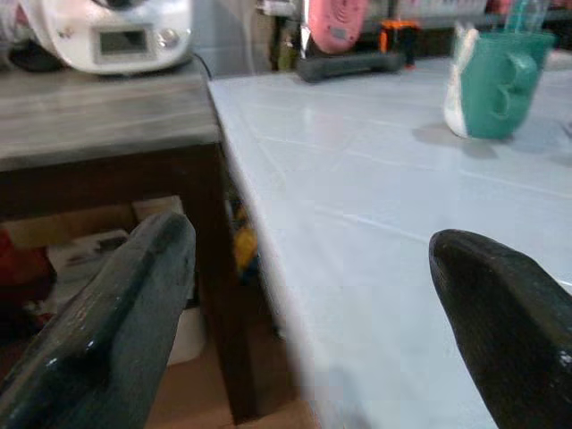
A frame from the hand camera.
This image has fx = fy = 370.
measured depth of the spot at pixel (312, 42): 27 inches
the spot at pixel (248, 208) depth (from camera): 12 inches
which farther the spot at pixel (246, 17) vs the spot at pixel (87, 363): the spot at pixel (246, 17)
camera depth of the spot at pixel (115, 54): 28 inches
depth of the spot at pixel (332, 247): 9 inches
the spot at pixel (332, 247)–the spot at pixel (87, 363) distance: 7 inches
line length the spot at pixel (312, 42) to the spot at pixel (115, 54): 15 inches
